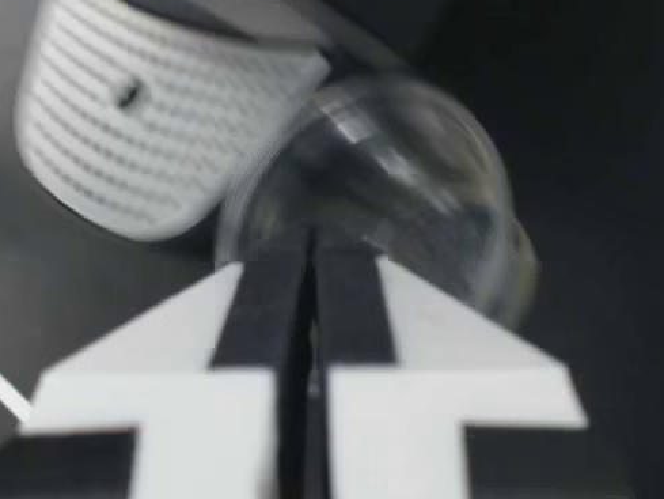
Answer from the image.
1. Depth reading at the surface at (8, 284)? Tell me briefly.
Looks like 0.425 m.
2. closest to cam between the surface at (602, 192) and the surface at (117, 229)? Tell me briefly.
I'd say the surface at (602, 192).
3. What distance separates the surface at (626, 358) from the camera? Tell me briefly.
Depth: 0.260 m.
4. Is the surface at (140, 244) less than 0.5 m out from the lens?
Yes
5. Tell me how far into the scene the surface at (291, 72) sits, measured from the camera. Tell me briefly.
Estimated at 0.323 m.
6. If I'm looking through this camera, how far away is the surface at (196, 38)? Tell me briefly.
I'd say 0.355 m.
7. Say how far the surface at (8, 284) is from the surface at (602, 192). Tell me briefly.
Looks like 0.289 m.
